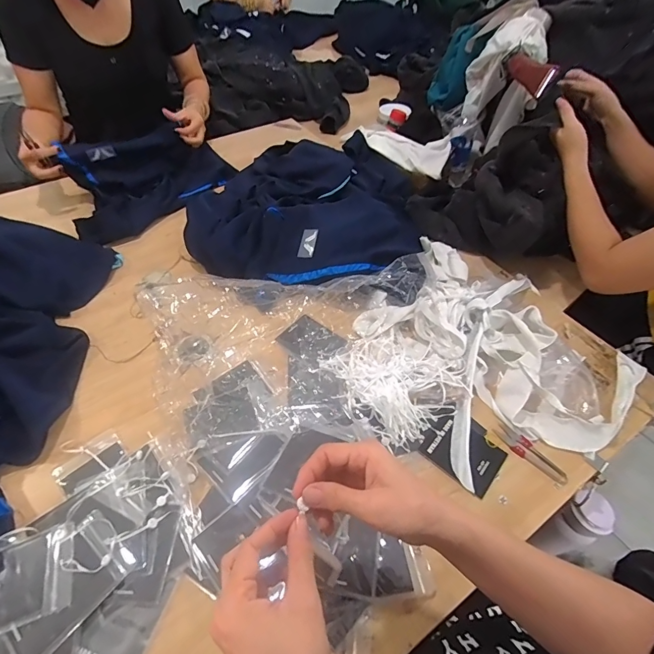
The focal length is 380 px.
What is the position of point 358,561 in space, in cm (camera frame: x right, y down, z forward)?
(3.5, 26.3, 42.7)

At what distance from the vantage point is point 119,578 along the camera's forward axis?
0.426 meters

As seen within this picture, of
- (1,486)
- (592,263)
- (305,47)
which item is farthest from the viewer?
(305,47)

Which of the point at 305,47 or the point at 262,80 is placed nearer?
the point at 262,80

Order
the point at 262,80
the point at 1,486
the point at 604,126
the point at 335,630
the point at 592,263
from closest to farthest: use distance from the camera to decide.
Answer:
the point at 335,630 < the point at 1,486 < the point at 592,263 < the point at 604,126 < the point at 262,80

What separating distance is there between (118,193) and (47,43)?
1.369 feet

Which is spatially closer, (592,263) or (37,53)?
(592,263)

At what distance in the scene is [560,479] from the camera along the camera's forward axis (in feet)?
1.655

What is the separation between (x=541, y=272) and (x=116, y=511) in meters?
0.888

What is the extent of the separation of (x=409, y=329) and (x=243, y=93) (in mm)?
1012

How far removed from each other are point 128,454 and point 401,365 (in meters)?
0.410

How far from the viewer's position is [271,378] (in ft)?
1.967

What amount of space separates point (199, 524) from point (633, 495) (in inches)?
52.79

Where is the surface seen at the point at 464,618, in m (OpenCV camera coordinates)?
(0.145, 0.309, 0.405)

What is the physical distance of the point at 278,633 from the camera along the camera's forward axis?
0.787ft

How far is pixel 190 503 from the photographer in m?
0.485

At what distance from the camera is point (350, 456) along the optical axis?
0.313m

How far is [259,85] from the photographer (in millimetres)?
1213

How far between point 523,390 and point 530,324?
12.6cm

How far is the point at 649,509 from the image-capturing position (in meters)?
1.156

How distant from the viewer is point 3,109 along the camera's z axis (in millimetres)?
1779

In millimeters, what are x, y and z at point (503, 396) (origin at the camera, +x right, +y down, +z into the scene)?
(260, 103, 562)

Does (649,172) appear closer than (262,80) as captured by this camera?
Yes
